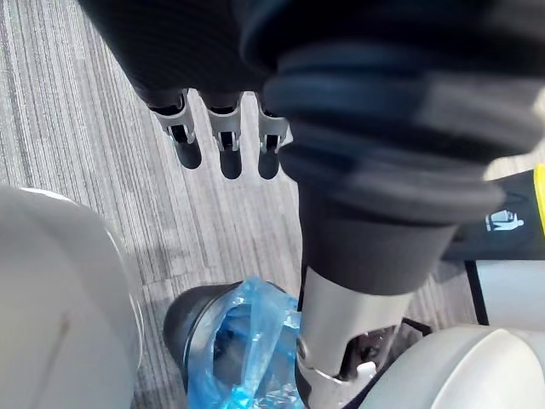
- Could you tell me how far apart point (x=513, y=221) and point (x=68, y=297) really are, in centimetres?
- Roughly 131 cm
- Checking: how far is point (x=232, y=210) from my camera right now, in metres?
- Roughly 0.64 m
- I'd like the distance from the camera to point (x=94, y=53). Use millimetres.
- Roughly 553 mm
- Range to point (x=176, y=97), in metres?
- Roughly 0.10 m
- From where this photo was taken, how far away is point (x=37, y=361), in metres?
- Roughly 0.15 m
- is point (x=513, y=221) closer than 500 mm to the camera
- No
